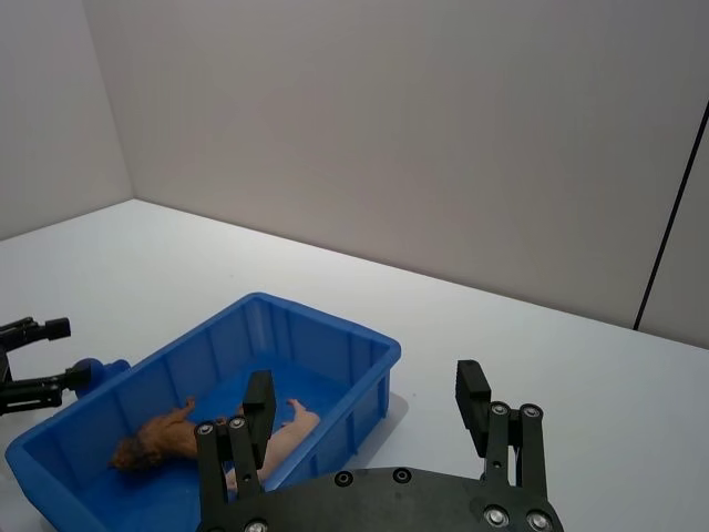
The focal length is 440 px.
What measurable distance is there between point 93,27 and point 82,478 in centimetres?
78.6

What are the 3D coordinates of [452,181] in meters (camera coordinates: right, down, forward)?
(0.122, -0.104, 0.532)

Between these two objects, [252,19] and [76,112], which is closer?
[252,19]

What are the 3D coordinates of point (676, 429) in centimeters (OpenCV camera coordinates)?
(27.1, 13.6, 36.1)

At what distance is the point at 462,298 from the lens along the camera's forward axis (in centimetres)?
55.4

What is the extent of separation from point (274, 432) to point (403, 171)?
351 mm

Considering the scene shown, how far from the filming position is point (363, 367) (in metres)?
0.398

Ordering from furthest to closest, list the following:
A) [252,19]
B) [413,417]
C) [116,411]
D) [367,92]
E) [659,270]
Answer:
[252,19] > [367,92] > [659,270] > [413,417] > [116,411]

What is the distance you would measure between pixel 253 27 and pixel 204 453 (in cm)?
61.0

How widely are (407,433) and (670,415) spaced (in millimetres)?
229

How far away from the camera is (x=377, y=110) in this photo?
54.7cm

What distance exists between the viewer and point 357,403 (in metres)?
0.321

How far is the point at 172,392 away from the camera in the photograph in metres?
0.382

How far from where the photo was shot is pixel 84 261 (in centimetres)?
68.5

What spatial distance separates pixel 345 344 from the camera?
400mm

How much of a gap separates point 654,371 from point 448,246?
262mm

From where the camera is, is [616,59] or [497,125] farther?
[497,125]

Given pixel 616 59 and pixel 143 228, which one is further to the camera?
pixel 143 228

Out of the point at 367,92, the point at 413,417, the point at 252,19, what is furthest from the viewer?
the point at 252,19

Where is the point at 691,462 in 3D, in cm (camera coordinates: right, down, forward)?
(26.3, 15.2, 33.5)

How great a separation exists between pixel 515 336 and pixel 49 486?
1.409 ft

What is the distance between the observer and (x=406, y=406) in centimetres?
40.3

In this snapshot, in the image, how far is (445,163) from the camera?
52.8 centimetres
